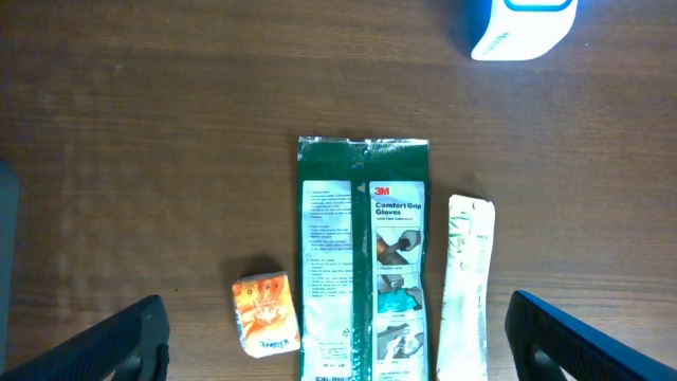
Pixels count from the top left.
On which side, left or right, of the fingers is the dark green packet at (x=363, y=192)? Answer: right
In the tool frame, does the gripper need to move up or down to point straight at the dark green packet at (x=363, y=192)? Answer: down
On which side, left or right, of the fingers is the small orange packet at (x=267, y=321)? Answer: left
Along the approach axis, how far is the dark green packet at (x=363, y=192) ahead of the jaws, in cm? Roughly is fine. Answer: 25cm
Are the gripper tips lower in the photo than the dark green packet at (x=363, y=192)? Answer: yes
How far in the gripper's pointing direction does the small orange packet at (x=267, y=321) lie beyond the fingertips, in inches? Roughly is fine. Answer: 7in
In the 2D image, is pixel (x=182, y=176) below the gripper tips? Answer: no
